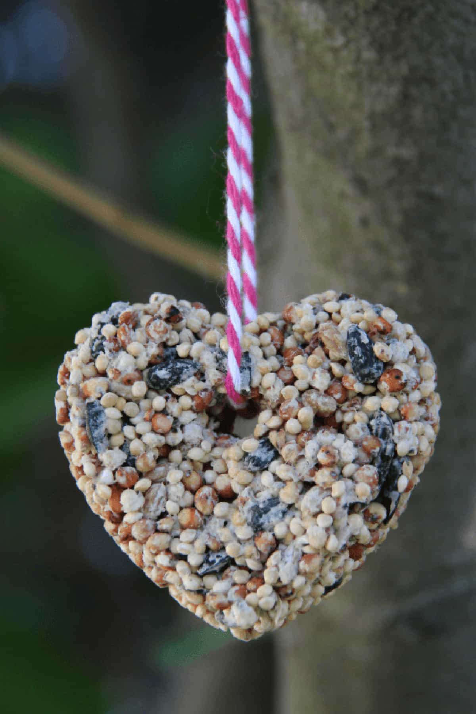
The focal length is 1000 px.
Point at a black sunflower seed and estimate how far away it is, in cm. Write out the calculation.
Location: (386, 443)
Edges: (382, 411), (384, 482)
Size in the image = √((384 − 382)² + (482 − 411)²) = 71 px
Physical size ≈ 1.2 cm
Distance = focal length × physical size ÷ size in the image = 1000 × 1.2 ÷ 71 = 16.9 cm
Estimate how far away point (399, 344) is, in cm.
17.1
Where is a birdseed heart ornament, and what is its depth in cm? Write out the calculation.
Location: (255, 482)
Edges: (64, 448), (432, 445)
Size in the image = √((432 − 64)² + (448 − 445)²) = 368 px
Physical size ≈ 6.3 cm
Distance = focal length × physical size ÷ size in the image = 1000 × 6.3 ÷ 368 = 17.1 cm
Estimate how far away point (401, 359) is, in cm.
17.0
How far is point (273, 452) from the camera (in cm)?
17.0
